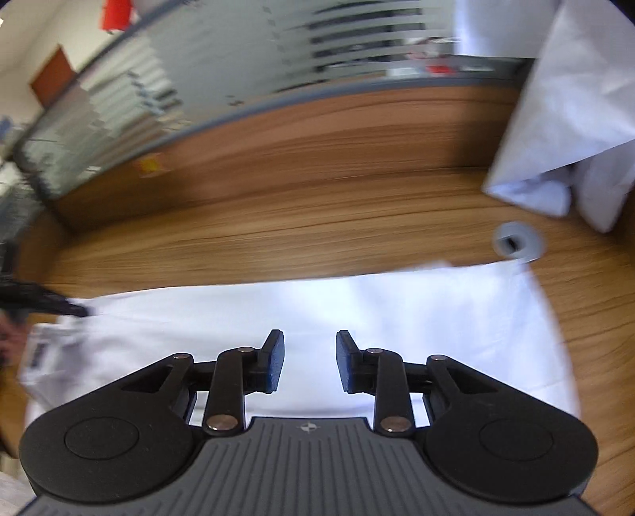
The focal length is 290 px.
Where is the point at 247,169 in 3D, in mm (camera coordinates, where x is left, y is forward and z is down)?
(92, 443, -161)

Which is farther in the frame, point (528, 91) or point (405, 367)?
point (528, 91)

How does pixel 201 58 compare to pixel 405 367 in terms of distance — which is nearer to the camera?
pixel 405 367

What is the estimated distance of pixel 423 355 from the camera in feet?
0.749

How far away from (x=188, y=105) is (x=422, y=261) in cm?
40.0

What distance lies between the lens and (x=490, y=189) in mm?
301

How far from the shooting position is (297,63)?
31.1 cm

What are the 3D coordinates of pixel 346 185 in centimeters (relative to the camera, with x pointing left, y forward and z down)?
(-5.8, 41.1, -12.3)

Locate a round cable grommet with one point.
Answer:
(518, 242)

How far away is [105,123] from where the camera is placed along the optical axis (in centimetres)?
42.3

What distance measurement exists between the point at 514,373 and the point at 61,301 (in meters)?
0.555

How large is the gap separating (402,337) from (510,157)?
9.26 inches

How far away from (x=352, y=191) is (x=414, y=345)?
0.785 ft

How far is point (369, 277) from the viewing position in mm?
293

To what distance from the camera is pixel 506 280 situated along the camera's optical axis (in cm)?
24.2

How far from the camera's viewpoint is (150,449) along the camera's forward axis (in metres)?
0.044

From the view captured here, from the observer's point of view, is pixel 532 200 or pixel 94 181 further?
pixel 94 181

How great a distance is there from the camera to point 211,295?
13.41 inches
